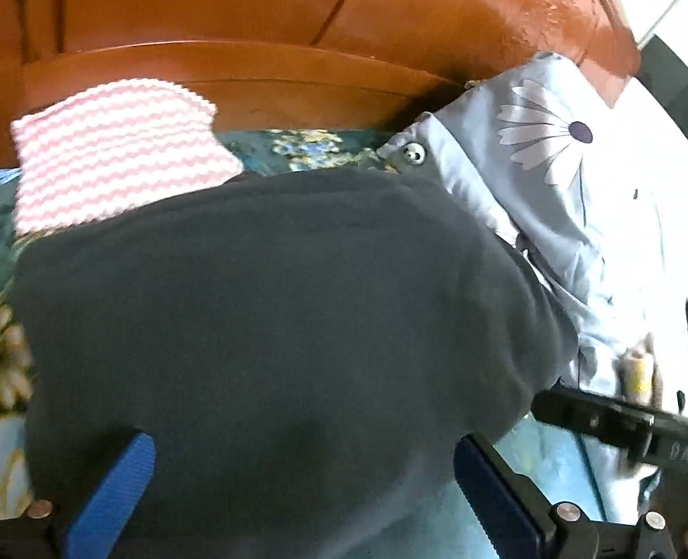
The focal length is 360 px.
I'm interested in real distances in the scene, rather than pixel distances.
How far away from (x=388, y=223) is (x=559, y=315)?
0.679 ft

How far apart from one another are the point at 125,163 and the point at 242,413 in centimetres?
25.1

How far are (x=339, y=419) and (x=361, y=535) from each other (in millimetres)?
57

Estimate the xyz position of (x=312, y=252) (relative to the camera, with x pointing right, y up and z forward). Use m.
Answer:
(-0.017, 0.014, 0.195)

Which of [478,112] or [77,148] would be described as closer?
[77,148]

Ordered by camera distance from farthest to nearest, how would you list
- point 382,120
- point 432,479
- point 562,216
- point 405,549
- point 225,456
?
point 382,120
point 562,216
point 405,549
point 432,479
point 225,456

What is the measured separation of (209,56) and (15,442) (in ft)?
1.216

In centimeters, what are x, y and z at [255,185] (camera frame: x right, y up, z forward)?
(-5.2, 5.8, 20.8)

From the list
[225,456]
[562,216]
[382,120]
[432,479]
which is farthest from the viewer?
[382,120]

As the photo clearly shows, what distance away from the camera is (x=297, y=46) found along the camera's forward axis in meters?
0.338

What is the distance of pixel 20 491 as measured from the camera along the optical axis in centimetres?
12.7

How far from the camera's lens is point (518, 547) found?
0.060 meters

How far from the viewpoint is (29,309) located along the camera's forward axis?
12.0cm

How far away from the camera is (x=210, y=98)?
343mm

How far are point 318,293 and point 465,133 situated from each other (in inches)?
15.65

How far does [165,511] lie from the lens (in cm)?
10.0

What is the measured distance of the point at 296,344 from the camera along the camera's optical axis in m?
0.161

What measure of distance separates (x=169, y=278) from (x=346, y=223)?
0.112 meters

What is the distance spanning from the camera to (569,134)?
15.28 inches

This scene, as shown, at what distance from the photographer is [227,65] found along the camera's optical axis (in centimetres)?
31.6

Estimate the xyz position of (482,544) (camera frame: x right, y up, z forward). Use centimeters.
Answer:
(14.9, -25.4, 26.9)

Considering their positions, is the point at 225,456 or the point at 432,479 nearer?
the point at 225,456
